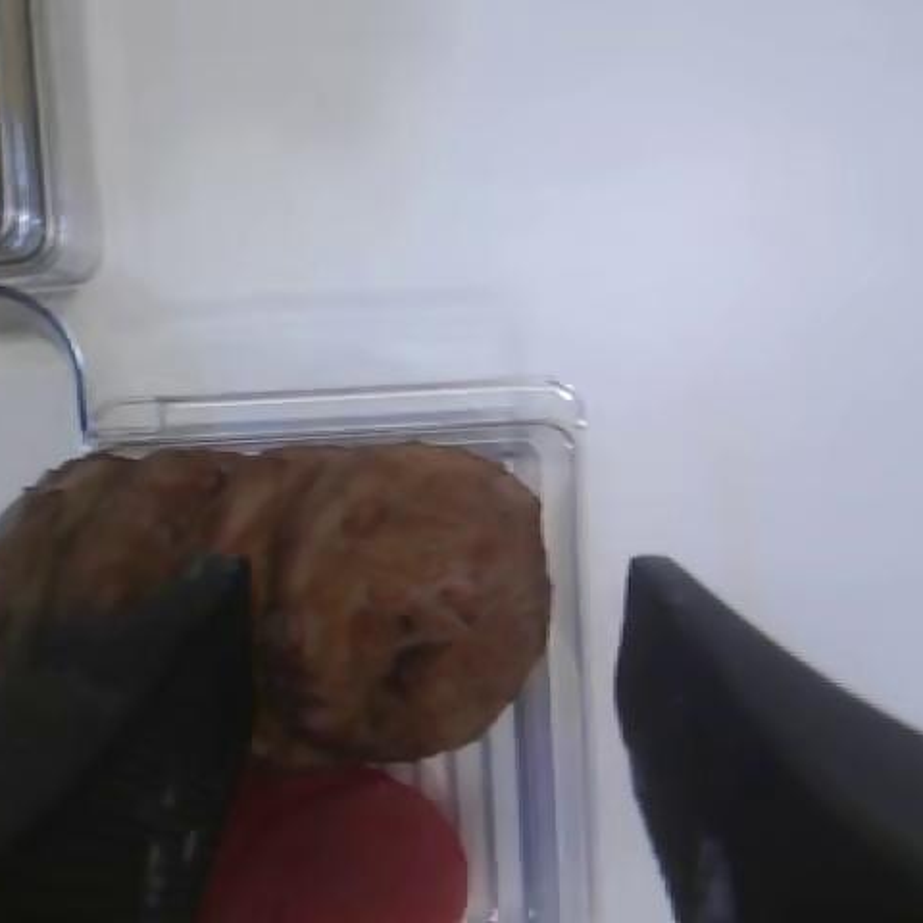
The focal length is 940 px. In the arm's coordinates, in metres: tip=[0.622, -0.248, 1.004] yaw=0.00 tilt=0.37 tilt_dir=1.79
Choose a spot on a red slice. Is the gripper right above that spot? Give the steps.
Red slice: pixel (324, 847)
Going straight down, the gripper lands at: (479, 512)
Offset right in the image ≈ -0.042 m
Offset up in the image ≈ -0.092 m
Image right, in the arm's axes = (cos(yaw), sin(yaw)) = (cos(0.00), sin(0.00)) = (1.000, 0.000)
Image up, in the arm's axes = (-sin(yaw), cos(yaw)) = (0.000, 1.000)
Move = offset right × image right + offset up × image up = -0.042 × (1.000, 0.000) + (-0.092) × (0.000, 1.000) = (-0.042, -0.092) m
Goal = tip + move = (0.622, -0.248) + (-0.042, -0.092) = (0.580, -0.340) m
Length of the move = √((-0.042)² + (-0.092)²) = 0.101 m
Lined up (within 0.02 m)? 0.101 ≥ 0.02, so no
